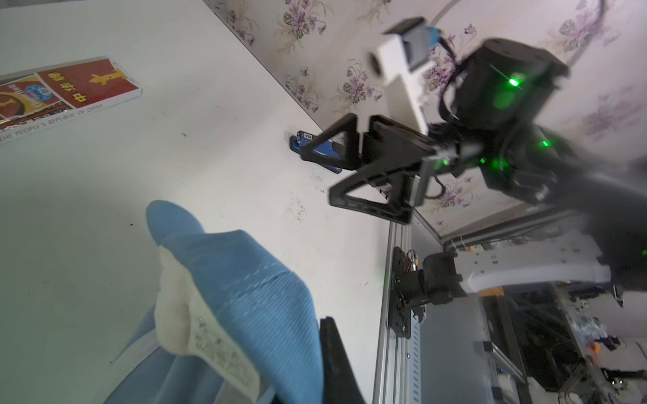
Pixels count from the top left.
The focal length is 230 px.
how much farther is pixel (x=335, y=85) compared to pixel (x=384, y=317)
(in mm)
143 millimetres

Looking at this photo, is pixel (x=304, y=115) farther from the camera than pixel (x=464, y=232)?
no

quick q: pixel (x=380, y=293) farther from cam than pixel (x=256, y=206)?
yes

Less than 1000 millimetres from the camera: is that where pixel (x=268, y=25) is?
yes

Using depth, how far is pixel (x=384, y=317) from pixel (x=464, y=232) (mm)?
525 millimetres

